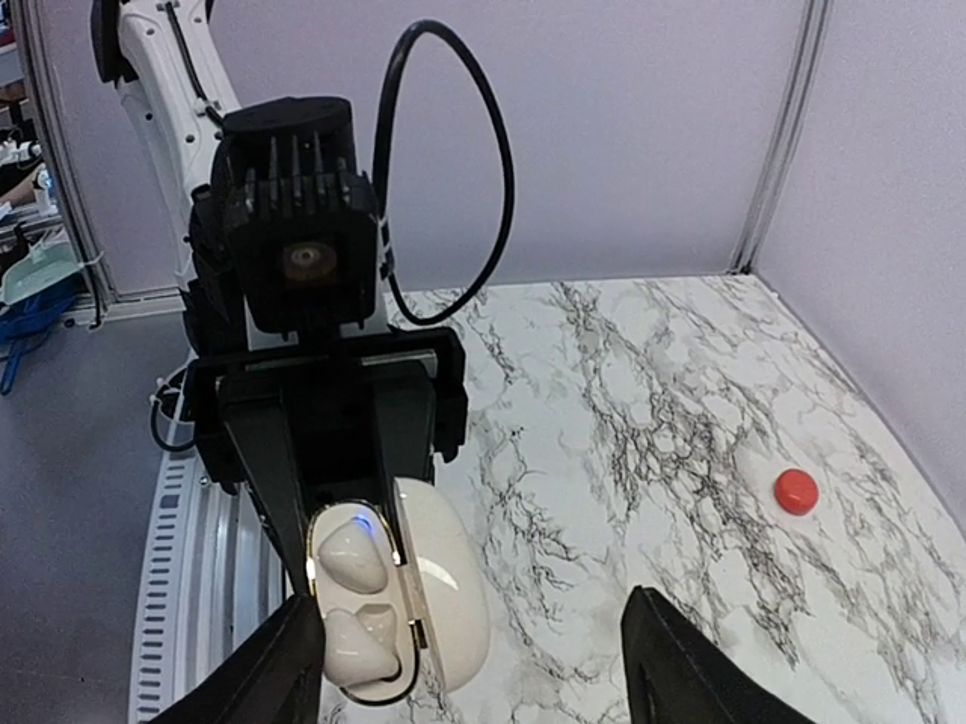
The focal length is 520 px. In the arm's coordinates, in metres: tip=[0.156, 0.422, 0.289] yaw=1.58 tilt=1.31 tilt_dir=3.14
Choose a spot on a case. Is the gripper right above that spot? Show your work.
Case: at (449, 599)
Spot straight below the gripper: (473, 636)
Offset right in the image ~ -0.005 m
Offset up in the image ~ 0.008 m
Image right, in the arm's axes = (cos(yaw), sin(yaw)) = (cos(1.58), sin(1.58)) = (-0.009, 1.000)
Image up, in the arm's axes = (-sin(yaw), cos(yaw)) = (-1.000, -0.009)
Move = offset right * image right + offset up * image up = -0.005 * (-0.009, 1.000) + 0.008 * (-1.000, -0.009) = (-0.008, -0.005) m
Goal = tip + move = (0.156, 0.422) + (-0.008, -0.005) = (0.148, 0.417) m
Length of the move = sqrt((-0.008)**2 + (-0.005)**2) = 0.009 m
Lined up (within 0.02 m)? 0.009 < 0.02, so yes
